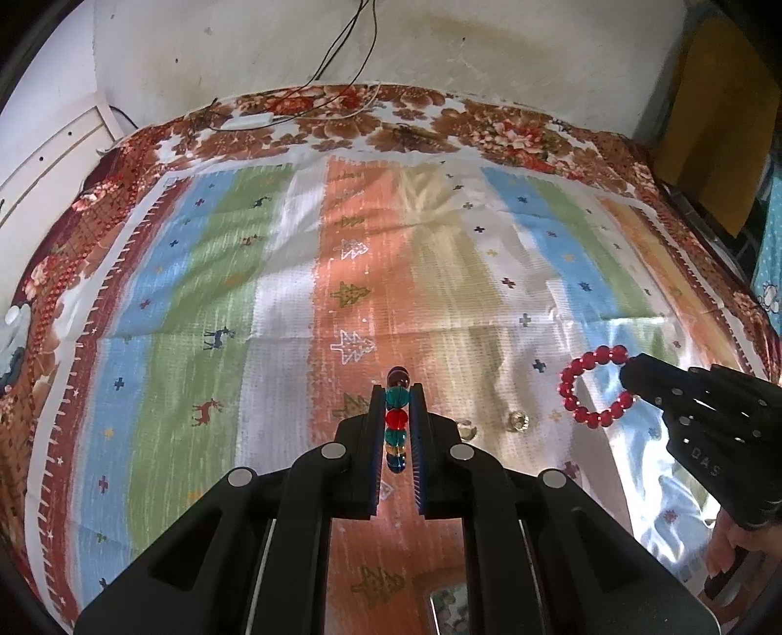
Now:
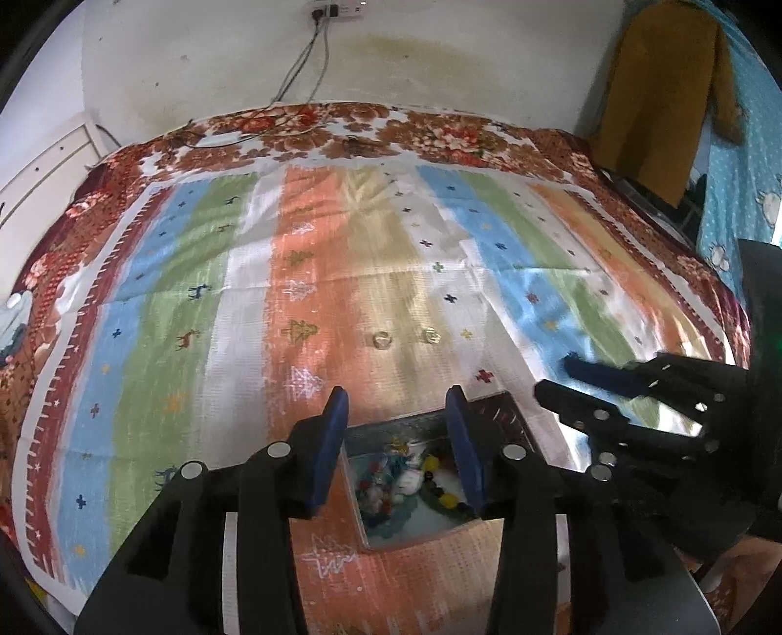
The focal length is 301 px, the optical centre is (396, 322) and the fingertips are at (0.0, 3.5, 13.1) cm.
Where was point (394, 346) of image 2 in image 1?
[477, 438]
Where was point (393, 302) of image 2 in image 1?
[474, 372]
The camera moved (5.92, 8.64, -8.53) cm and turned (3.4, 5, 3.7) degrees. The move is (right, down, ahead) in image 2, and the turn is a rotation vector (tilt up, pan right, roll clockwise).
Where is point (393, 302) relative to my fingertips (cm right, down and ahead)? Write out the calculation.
Same point in image 1: (474, 372)
Lens distortion: small
With the camera's turn undone = (474, 372) rotated by (-3.4, -5, -3.7) degrees = (451, 385)
Disparity in y = 385 - 302 = 83 px
Pixels from centre = 385 - 322 = 63 px
Depth = (focal length × move down - pixels from centre × move ahead) / disparity = (301 × 8.64 - 63 × (-8.53)) / 83 = (2600.64 - (-537.39)) / 83 = 3138.03 / 83 = 37.8 cm
Right of the camera = (x - centre x) × depth / focal length = (393 - 396) × 37.8 / 301 = -0.4 cm
Down from the camera = (y - centre y) × depth / focal length = (302 - 322) × 37.8 / 301 = -2.5 cm
From the fingertips = (right, down, depth) - fingertips = (-0.4, -2.5, 37.8) - (0.0, 3.5, 13.1) = (-0.4, -6.0, 24.7) cm
Between the fingers? no
